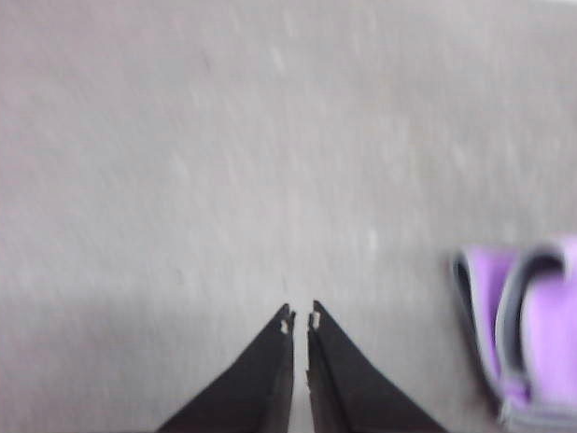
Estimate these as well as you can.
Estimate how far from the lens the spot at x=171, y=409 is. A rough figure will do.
25 centimetres
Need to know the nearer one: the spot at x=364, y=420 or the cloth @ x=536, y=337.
the spot at x=364, y=420
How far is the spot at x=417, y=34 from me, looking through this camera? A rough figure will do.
57 centimetres
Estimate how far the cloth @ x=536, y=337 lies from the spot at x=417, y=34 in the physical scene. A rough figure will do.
43 centimetres
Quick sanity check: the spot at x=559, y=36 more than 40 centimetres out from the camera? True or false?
true
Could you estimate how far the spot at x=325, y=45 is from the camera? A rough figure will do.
52 centimetres
